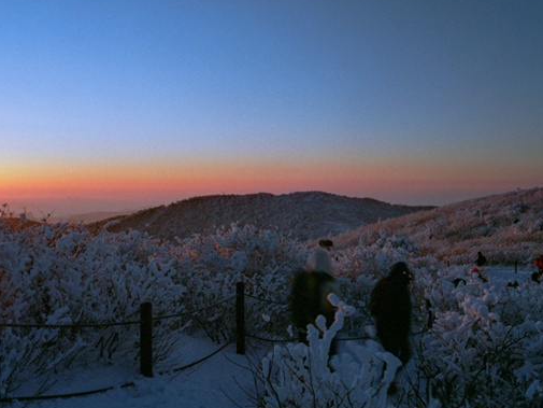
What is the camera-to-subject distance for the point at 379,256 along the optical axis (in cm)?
1410

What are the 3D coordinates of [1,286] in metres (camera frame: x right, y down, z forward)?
(-3.26, 1.01, 7.49)

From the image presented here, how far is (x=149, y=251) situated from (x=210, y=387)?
4.99 metres

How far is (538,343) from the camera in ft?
19.7

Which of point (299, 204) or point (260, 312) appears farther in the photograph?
point (299, 204)

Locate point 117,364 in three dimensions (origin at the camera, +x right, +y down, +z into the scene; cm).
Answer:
(-198, 209, 797)

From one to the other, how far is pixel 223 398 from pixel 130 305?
5.92 ft

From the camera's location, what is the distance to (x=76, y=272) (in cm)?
805

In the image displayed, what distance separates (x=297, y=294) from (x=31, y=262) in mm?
3821

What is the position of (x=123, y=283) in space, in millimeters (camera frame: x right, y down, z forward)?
(-1995, 1084, 8286)

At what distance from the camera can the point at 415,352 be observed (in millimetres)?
7980

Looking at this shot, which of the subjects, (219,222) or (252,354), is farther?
(219,222)

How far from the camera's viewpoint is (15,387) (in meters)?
6.48

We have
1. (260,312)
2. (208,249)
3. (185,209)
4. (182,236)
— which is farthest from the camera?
(185,209)

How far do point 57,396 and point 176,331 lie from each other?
100 inches

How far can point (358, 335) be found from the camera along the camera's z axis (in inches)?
429

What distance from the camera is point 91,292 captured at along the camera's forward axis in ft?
26.2

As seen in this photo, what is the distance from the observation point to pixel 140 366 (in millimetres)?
7836

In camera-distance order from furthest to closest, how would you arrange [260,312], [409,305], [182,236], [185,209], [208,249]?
[185,209]
[182,236]
[208,249]
[260,312]
[409,305]

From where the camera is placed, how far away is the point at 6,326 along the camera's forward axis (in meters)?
6.69

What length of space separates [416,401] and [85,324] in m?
3.86

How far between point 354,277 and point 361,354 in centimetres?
762

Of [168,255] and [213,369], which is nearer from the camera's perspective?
[213,369]
